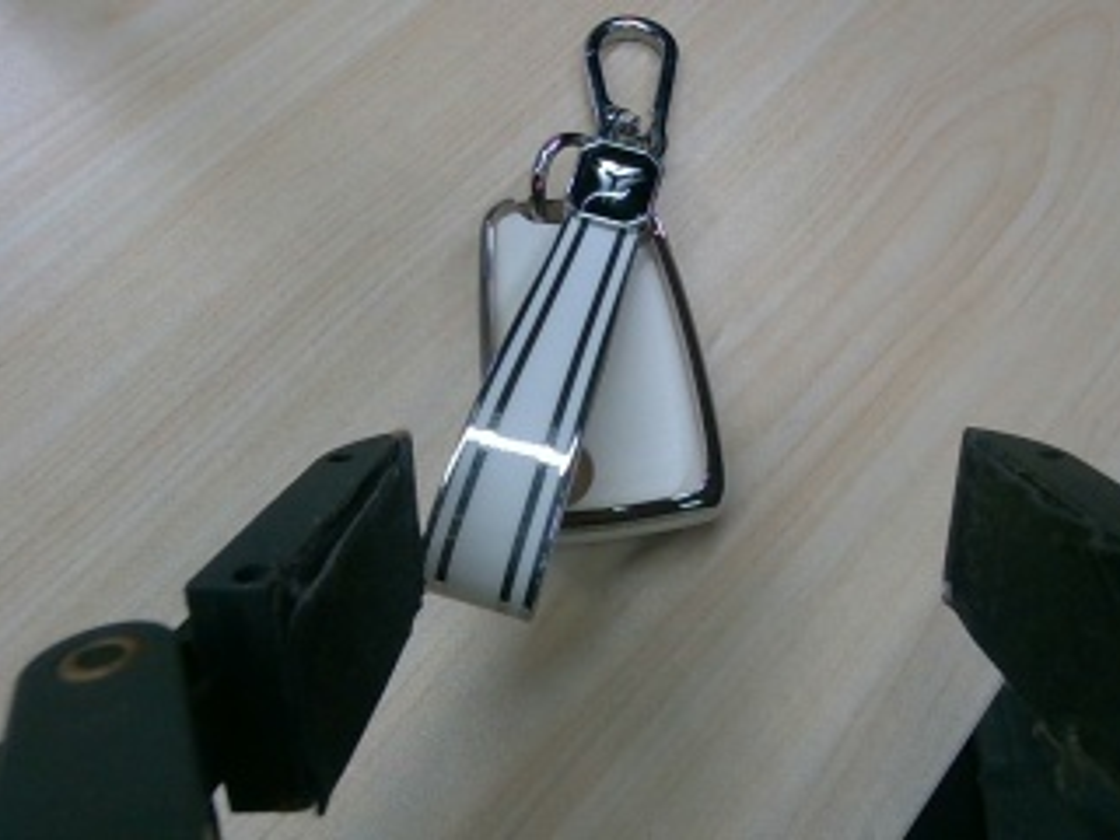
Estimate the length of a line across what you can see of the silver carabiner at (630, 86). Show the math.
True size ≈ 1.8 cm
Edge pixels: (588, 81), (668, 91)
Size in pixels = √((668 - 588)² + (91 - 81)²) = 81 px
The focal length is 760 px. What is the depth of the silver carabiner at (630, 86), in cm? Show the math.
Distance from the camera = focal length · true size / size in pixels = 760 · 1.8 / 81 = 16.9 cm
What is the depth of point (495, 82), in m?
0.174
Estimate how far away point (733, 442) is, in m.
0.144
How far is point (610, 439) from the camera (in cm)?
13.0
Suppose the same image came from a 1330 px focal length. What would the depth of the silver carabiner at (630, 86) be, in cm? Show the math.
Distance from the camera = focal length · true size / size in pixels = 1330 · 1.8 / 81 = 29.6 cm
